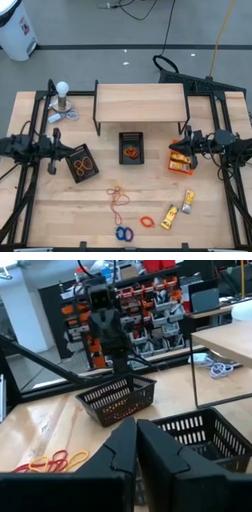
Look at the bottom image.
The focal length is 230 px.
line length the surface at (x=29, y=489) to the surface at (x=138, y=401) - 448 mm
dist the surface at (x=93, y=424) to the surface at (x=233, y=295) - 2436 mm
depth reading for the surface at (x=233, y=295) - 2370 mm
camera range to the surface at (x=171, y=361) - 698 mm
point-to-point distance the surface at (x=171, y=361)–the surface at (x=157, y=299) - 1551 mm
camera distance difference the surface at (x=138, y=401) vs the surface at (x=29, y=489) - 446 mm
more distant: the surface at (x=157, y=299) or the surface at (x=91, y=411) - The surface at (x=157, y=299)
the surface at (x=93, y=424) camera depth - 479 mm
